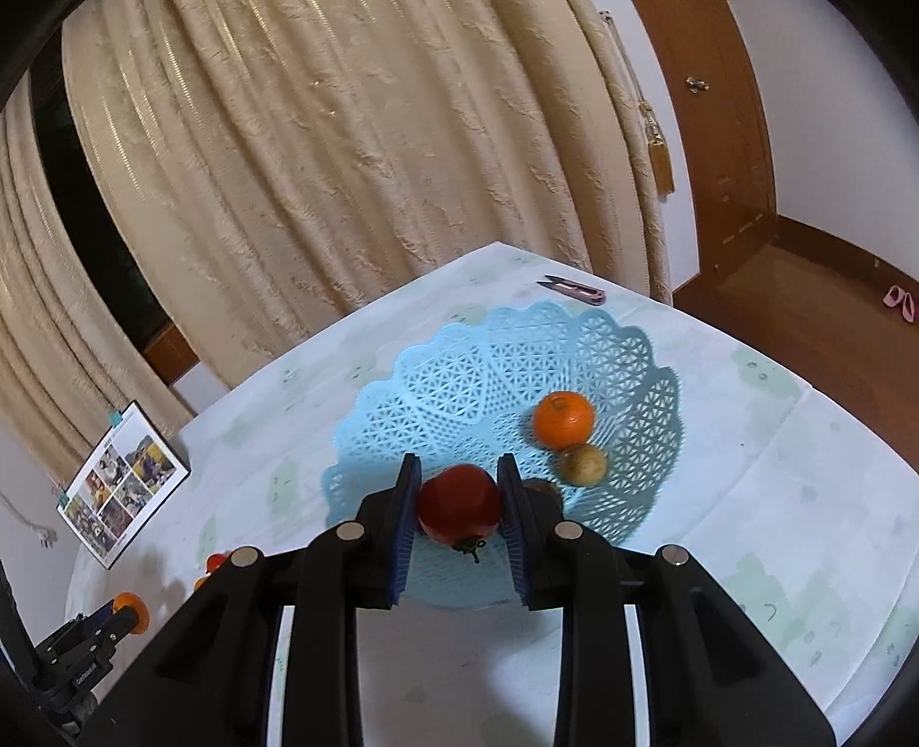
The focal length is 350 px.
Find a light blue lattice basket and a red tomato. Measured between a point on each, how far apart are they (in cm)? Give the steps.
Light blue lattice basket: pixel (460, 395), depth: about 27.8 cm
Red tomato: pixel (460, 501), depth: about 10.2 cm
Gap across the image: about 2.3 cm
Depth gap = 27.8 - 10.2 = 17.6 cm
Straight-line distance = sqrt(gap across the image^2 + depth gap^2) = sqrt(2.3^2 + 17.6^2) = 17.7 cm
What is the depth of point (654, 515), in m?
0.160
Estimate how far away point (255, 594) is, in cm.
5.3
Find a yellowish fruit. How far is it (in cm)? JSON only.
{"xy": [582, 465], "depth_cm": 17.8}
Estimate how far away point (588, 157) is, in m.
0.675
